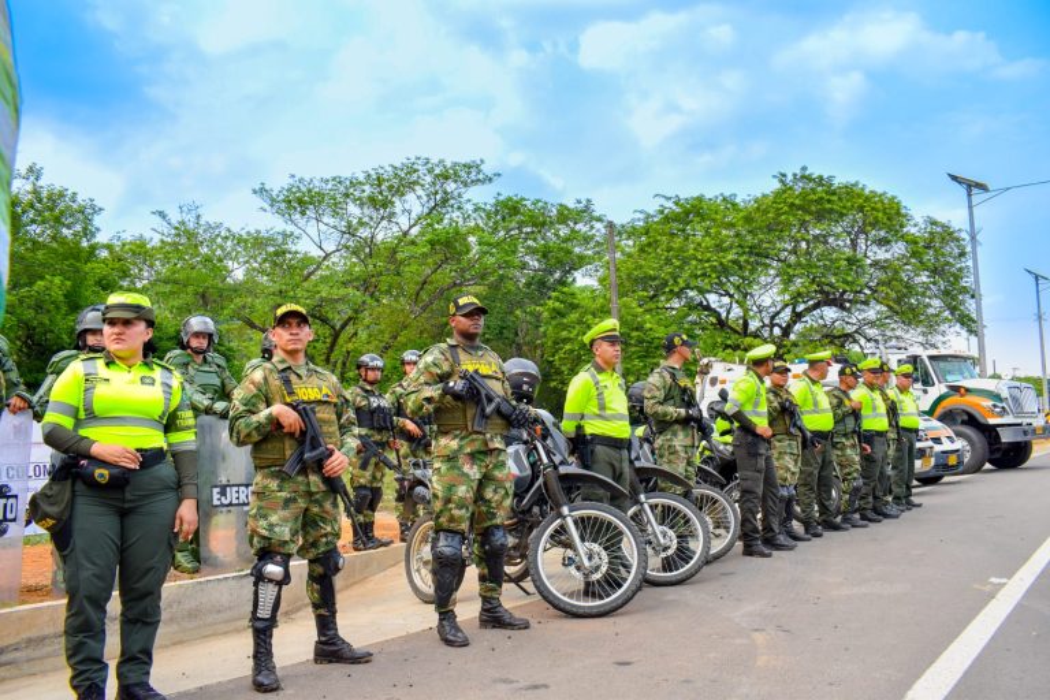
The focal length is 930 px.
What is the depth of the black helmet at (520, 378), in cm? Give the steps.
Opposite edges: (523, 357), (523, 402)
Physical size ≈ 32.5 cm
Size in pixels = 402 − 357 = 45 px
Depth = focal length × physical size / size in pixels = 930 × 32.5 / 45 = 671.7 cm
